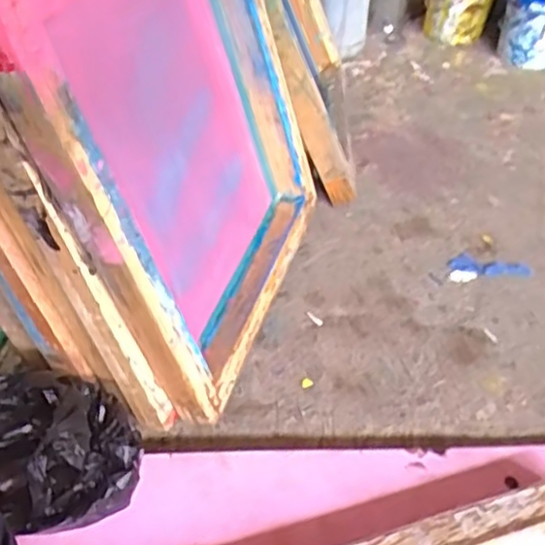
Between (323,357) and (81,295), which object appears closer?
(81,295)

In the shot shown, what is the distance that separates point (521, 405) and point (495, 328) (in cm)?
10.7

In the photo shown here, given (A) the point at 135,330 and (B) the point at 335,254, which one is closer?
(A) the point at 135,330

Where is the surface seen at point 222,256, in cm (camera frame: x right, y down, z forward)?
(-5.7, -1.8, 78.6)

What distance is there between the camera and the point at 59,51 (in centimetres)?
49.6

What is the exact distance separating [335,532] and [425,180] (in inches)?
22.05

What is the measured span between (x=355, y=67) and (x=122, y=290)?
0.80 meters

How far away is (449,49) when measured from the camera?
1.30 meters

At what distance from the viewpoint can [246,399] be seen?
763 millimetres

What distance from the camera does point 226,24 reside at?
748mm

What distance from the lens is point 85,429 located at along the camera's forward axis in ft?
1.95

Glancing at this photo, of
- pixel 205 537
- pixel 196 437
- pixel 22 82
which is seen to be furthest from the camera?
pixel 196 437

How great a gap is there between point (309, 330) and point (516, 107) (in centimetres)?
59.9

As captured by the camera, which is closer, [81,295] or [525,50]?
[81,295]

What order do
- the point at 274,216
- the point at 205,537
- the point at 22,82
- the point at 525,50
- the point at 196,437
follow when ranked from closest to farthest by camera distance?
1. the point at 22,82
2. the point at 205,537
3. the point at 196,437
4. the point at 274,216
5. the point at 525,50

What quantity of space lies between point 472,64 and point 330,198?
478mm

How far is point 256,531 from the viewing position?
2.120 feet

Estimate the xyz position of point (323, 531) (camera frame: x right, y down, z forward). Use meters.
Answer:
(0.045, 0.237, 0.653)

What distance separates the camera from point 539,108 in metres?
1.17

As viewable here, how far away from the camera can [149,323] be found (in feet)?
2.04

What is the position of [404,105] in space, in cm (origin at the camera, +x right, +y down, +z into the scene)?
(21.5, -27.6, 116.9)

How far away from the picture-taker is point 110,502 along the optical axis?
62.3cm

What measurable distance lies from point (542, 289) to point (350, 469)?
369 mm
